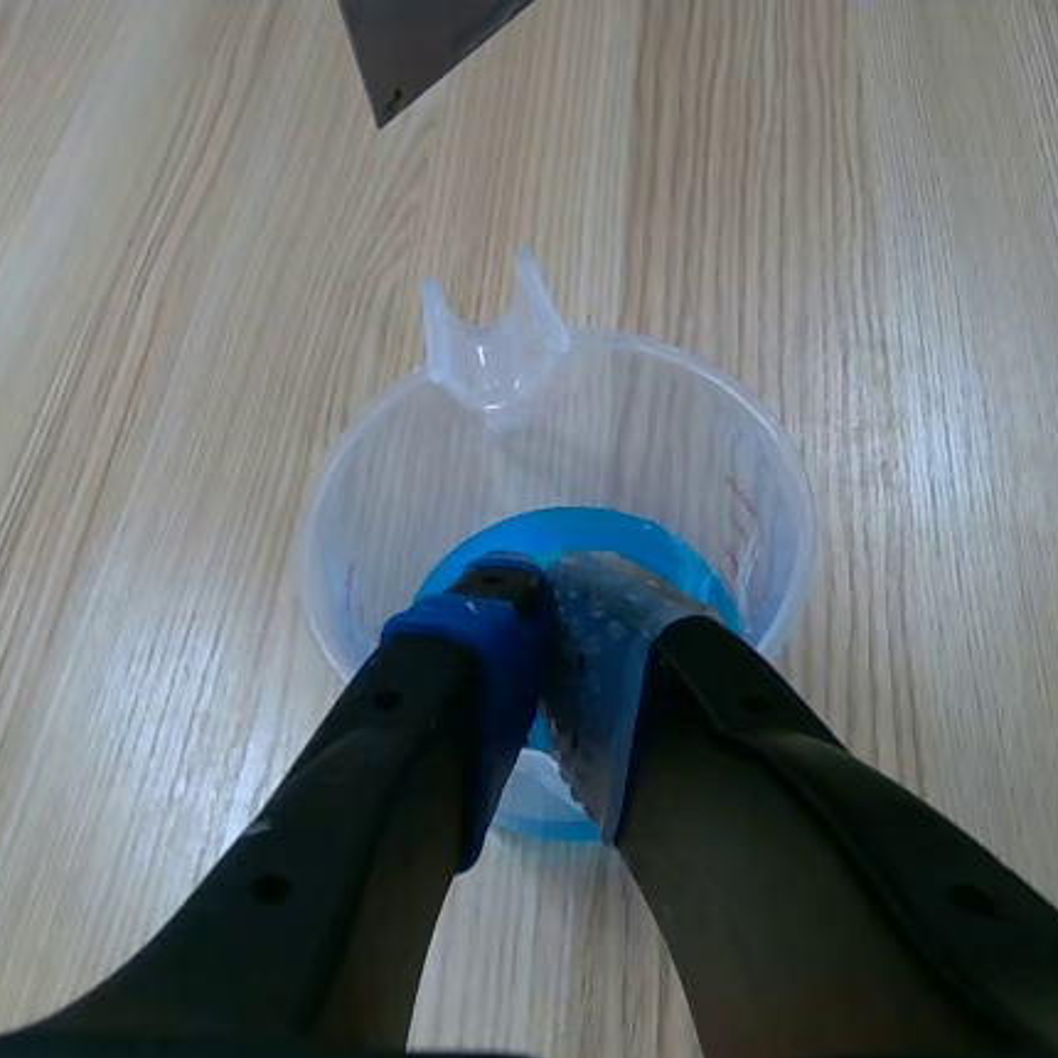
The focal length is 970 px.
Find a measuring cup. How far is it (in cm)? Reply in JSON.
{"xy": [544, 436], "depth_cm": 20.4}
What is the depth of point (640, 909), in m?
0.219
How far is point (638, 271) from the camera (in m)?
0.320
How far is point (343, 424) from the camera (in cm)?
30.8
